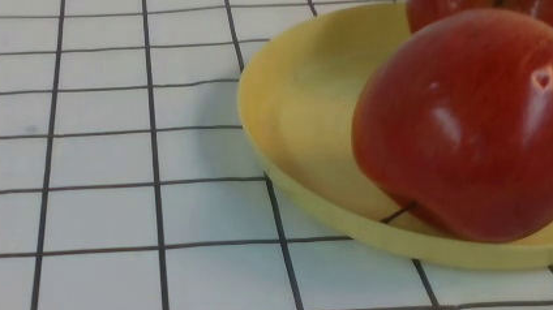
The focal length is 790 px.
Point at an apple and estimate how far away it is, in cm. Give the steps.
Location: (468, 126)
Endpoints: (468, 11), (468, 239)
Size in pixels = 239 - 11 = 228 px
Real size ~ 7.6 cm
Distance from the camera = focal length * real size / size in pixels = 790 * 7.6 / 228 = 26.3 cm
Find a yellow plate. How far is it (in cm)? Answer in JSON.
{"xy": [300, 87], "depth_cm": 37.0}
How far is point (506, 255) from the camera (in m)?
0.270
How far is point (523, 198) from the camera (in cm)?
25.1
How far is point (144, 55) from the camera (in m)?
0.405
